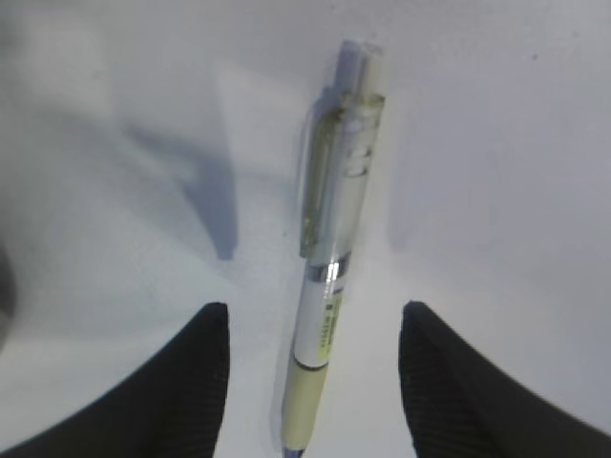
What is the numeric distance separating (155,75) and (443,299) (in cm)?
10.4

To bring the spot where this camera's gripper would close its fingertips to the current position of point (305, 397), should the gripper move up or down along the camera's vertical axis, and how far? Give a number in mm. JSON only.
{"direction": "down", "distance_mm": 27}

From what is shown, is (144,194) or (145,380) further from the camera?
(144,194)

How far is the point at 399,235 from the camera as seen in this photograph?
135mm

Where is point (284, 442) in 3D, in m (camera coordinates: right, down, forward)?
(-0.008, 0.080, 0.164)

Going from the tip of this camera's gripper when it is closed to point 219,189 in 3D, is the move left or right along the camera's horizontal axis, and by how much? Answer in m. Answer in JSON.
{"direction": "left", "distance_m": 0.026}

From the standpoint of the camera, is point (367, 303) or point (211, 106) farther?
point (367, 303)

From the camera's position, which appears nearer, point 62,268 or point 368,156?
point 368,156

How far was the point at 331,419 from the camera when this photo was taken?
6.71 inches

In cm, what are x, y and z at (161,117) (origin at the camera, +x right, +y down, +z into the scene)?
(-3.6, -2.4, 11.7)

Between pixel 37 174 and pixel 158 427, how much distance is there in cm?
8.3

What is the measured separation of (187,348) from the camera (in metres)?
0.093

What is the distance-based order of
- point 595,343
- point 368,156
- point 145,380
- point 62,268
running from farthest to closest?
1. point 595,343
2. point 62,268
3. point 368,156
4. point 145,380

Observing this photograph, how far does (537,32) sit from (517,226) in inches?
2.07

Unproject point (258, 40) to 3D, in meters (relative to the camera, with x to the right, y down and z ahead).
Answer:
(-0.011, -0.040, 0.110)

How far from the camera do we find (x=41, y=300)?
0.465 ft

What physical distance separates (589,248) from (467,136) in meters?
0.054

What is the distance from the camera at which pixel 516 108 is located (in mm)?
119

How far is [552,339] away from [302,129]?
0.109 metres

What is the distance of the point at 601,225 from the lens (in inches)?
5.35

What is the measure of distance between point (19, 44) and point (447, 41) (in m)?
0.099

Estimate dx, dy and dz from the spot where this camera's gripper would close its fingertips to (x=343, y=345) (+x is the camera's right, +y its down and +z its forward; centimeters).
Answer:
(1.0, 1.2, 3.4)

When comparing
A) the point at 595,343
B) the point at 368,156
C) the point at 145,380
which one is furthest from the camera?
the point at 595,343

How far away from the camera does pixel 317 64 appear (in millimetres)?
113

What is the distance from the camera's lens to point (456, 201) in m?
0.131

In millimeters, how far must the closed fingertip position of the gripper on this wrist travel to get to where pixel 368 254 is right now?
31

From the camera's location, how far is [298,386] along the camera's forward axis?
15.0 centimetres
